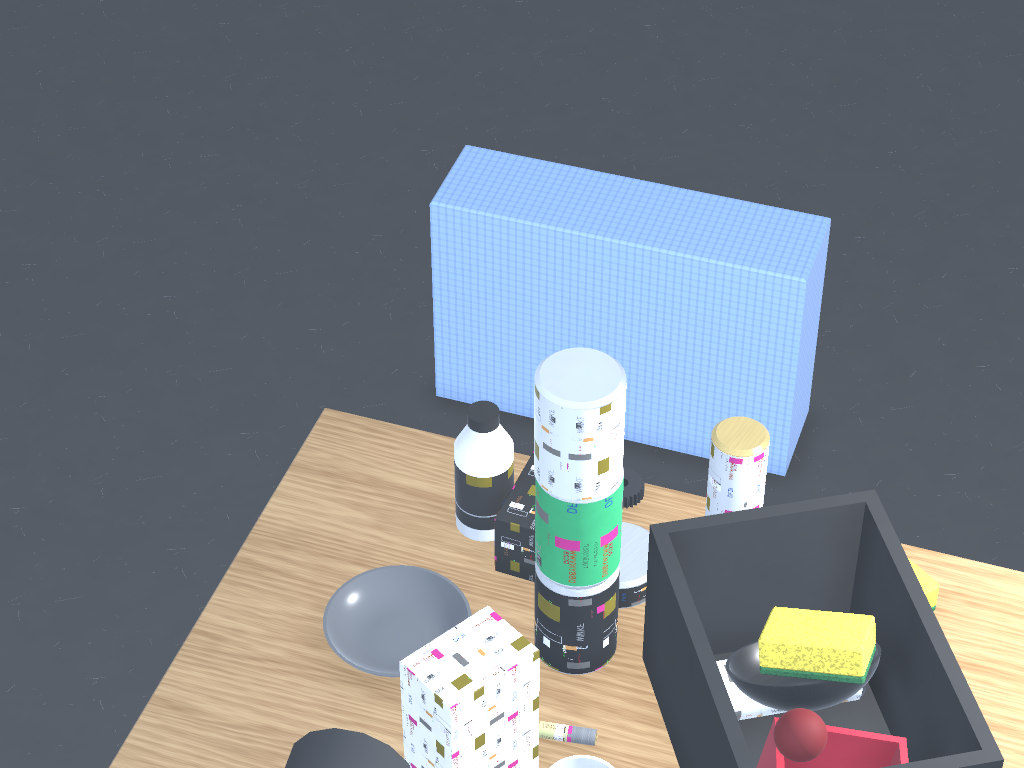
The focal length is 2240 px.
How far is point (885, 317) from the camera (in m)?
3.826
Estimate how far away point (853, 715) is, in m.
1.951
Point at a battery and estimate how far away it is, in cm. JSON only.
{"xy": [567, 733], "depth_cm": 192.4}
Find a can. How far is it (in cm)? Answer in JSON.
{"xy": [737, 465], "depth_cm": 201.9}
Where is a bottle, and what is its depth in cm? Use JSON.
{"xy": [482, 471], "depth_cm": 205.1}
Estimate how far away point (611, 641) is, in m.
1.980
